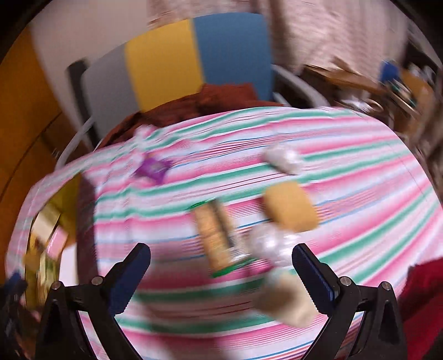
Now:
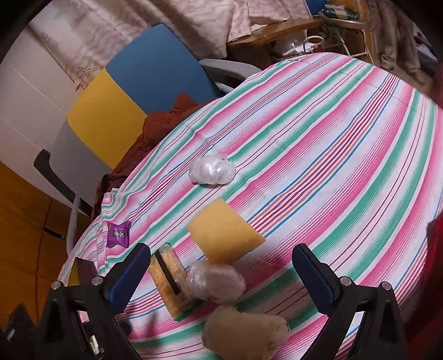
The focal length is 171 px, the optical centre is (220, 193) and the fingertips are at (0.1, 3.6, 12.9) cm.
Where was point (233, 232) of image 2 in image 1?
[306, 210]
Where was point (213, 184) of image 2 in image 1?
[284, 169]
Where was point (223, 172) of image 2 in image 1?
[297, 165]
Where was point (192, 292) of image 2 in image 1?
[253, 249]
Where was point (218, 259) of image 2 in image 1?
[289, 226]
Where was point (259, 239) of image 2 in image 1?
[315, 225]
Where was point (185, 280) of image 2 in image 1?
[247, 237]
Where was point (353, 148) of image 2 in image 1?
[382, 198]
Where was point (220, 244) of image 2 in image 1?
[294, 215]
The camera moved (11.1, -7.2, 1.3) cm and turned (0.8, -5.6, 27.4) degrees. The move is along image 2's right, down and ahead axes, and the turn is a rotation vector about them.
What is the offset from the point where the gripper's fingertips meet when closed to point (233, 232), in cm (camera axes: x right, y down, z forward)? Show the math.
Same point in image 1: (306, 210)
Lens distortion: too large to triangulate
Depth ≈ 17.1 cm
Right of the camera = (x − centre x) × depth / focal length = (233 − 220) × 17.1 / 171 = 1.3 cm
Down from the camera = (y − centre y) × depth / focal length = (232 − 193) × 17.1 / 171 = 3.9 cm
From the fingertips = (right, down, depth) − fingertips = (1.3, 3.9, 17.1) − (0.1, 3.6, 12.9) = (1.2, 0.3, 4.2) cm
If I closed now, would that point be between the fingertips? no
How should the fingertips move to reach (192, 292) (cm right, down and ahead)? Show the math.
Same point in image 1: (253, 249)
Lens distortion: too large to triangulate
Depth ≈ 17.1 cm
Right of the camera ≈ -3.3 cm
Down from the camera ≈ 11.3 cm
From the fingertips = (right, down, depth) − fingertips = (-3.3, 11.3, 17.1) − (0.1, 3.6, 12.9) = (-3.4, 7.7, 4.2) cm
If I closed now, would that point be between the fingertips? no
